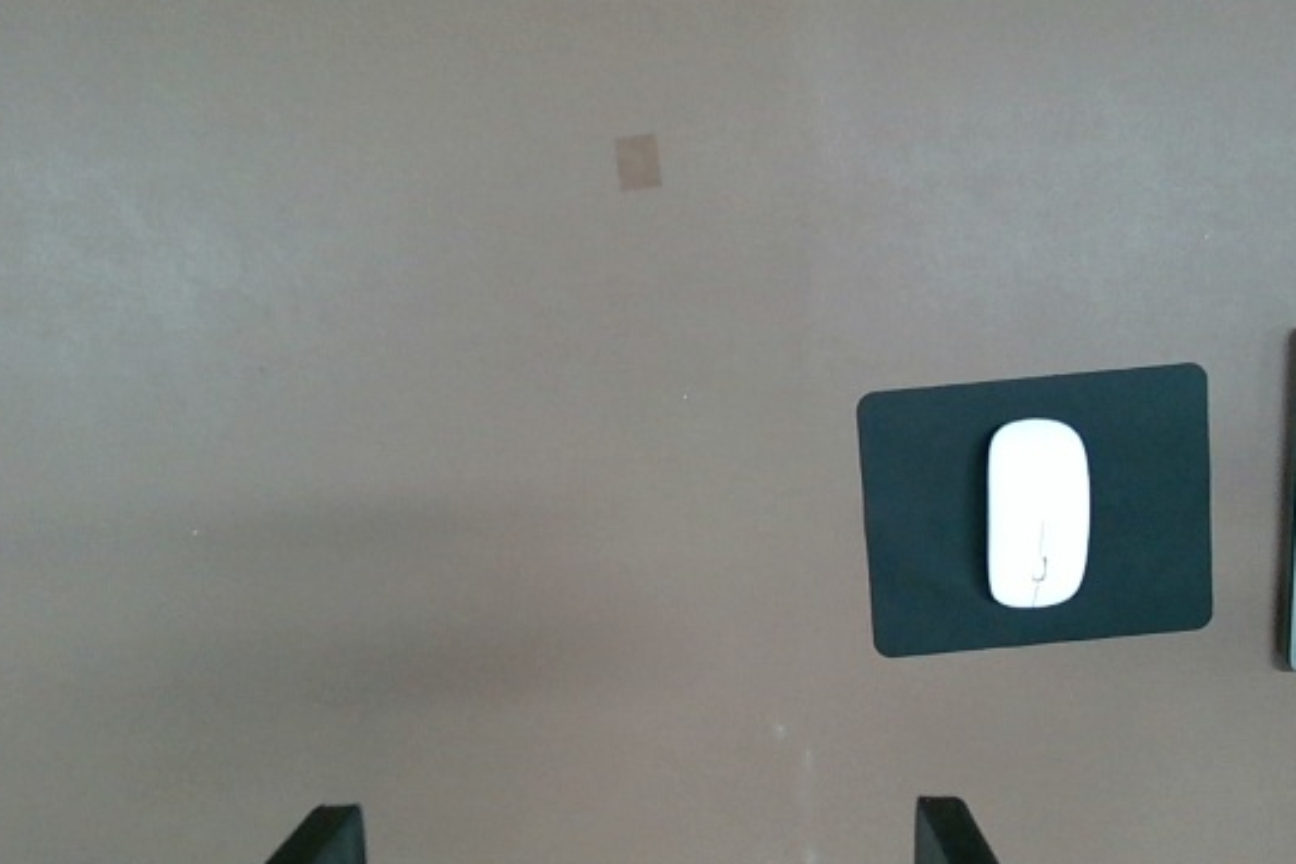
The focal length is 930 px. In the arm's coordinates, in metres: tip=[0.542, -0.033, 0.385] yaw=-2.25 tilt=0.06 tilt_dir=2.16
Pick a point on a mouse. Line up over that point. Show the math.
Mouse: pixel (1040, 469)
Spot straight below the gripper: (698, 473)
Error right in the picture ~ 0.197 m
Error up in the picture ~ 0.001 m
Picture right, in the arm's axes = (cos(yaw), sin(yaw)) = (cos(-2.25), sin(-2.25)) = (-0.628, -0.778)
Picture up, in the arm's axes = (-sin(yaw), cos(yaw)) = (0.778, -0.628)
Move = error right * picture right + error up * picture up = 0.197 * (-0.628, -0.778) + 0.001 * (0.778, -0.628) = (-0.123, -0.154) m
Goal = tip + move = (0.542, -0.033) + (-0.123, -0.154) = (0.419, -0.187) m
Length of the move = sqrt((-0.123)**2 + (-0.154)**2) = 0.197 m
Already lined up (within 0.02 m)? 0.197 >= 0.02, so no
